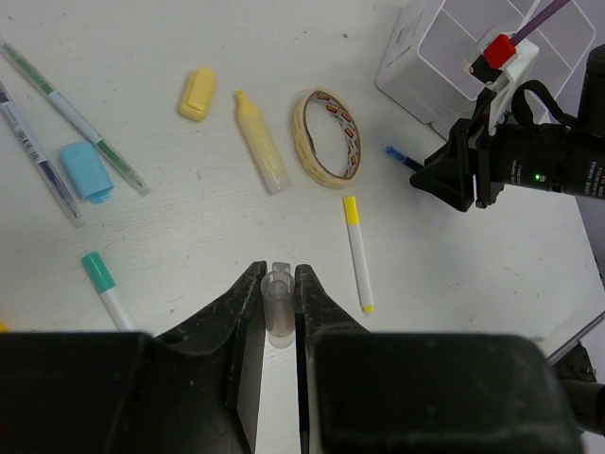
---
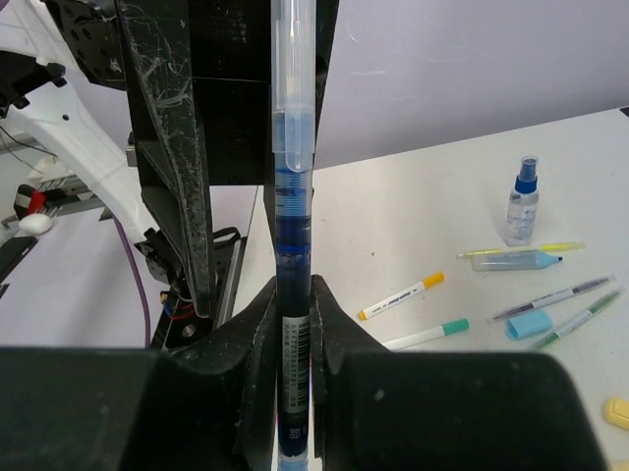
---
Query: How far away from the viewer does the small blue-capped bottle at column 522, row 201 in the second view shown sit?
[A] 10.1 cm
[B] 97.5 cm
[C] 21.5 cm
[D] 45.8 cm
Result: D
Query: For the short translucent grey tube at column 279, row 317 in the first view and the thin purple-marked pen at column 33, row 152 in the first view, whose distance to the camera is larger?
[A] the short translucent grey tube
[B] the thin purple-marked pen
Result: B
